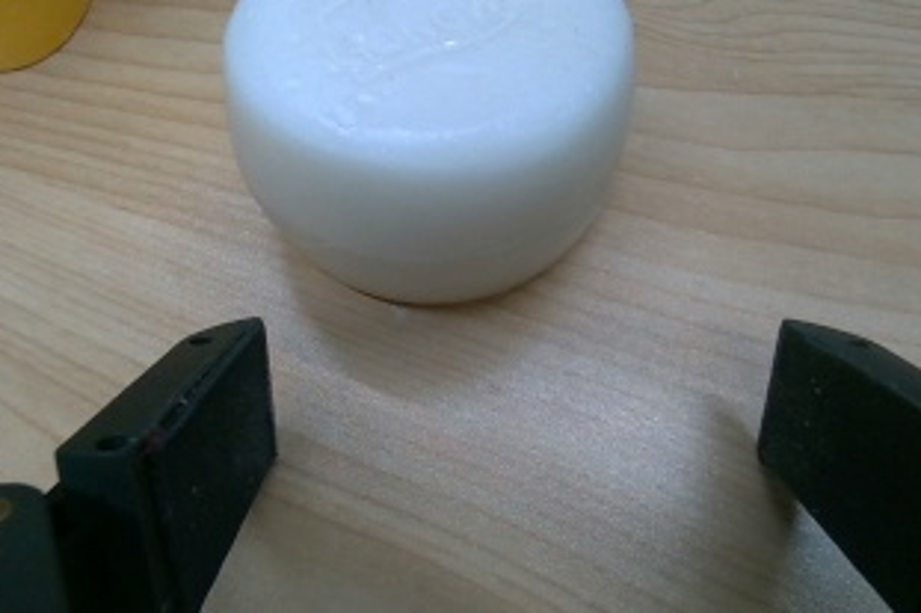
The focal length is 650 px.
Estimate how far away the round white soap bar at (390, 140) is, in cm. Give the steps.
True span ≈ 5.8 cm
Opposite edges: (235, 140), (623, 140)
Span in pixels = 623 - 235 = 388 px
Depth = focal length · true span / span in pixels = 650 · 5.8 / 388 = 9.7 cm
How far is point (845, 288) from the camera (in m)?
0.12
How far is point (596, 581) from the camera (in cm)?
9.5
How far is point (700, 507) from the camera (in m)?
0.10
